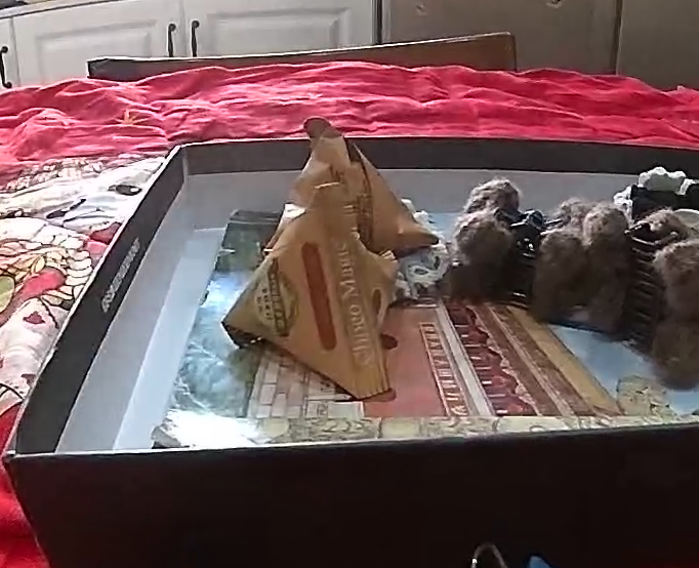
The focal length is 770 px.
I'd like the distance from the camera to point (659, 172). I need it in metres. 0.291
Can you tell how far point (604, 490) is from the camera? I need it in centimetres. 14.5
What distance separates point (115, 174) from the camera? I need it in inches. 16.6
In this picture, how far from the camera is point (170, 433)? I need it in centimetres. 20.0
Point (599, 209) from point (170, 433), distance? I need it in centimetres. 15.0
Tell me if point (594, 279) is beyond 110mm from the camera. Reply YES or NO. YES
